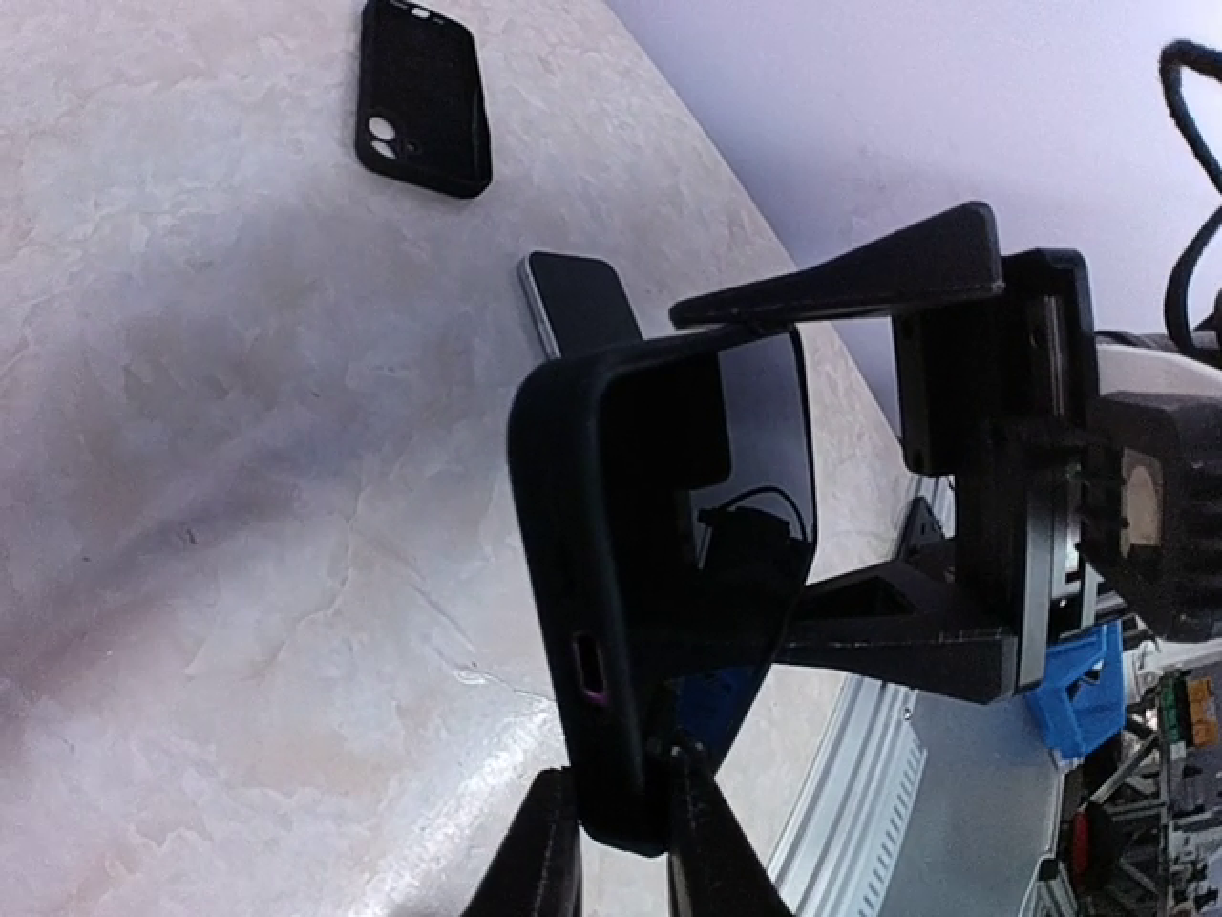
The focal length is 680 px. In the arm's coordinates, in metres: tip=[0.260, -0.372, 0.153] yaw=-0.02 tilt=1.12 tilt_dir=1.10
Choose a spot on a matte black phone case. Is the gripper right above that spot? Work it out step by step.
Matte black phone case: pixel (554, 419)
Where the gripper would land: (324, 775)
Error right in the picture ~ -0.033 m, after correcting for the viewing angle (in raw pixels, the point is right of the landing spot)
Error up in the picture ~ 0.040 m
Picture right, in the arm's axes = (cos(yaw), sin(yaw)) = (cos(-0.02), sin(-0.02)) = (1.000, -0.020)
Picture up, in the arm's axes = (-sin(yaw), cos(yaw)) = (0.020, 1.000)
Move = error right * picture right + error up * picture up = -0.033 * (1.000, -0.020) + 0.040 * (0.020, 1.000) = (-0.032, 0.041) m
Target = tip + move = (0.260, -0.372) + (-0.032, 0.041) = (0.228, -0.331) m
Distance to move = sqrt((-0.032)**2 + 0.041**2) = 0.052 m
Lined up (within 0.02 m)? 0.052 >= 0.02, so no
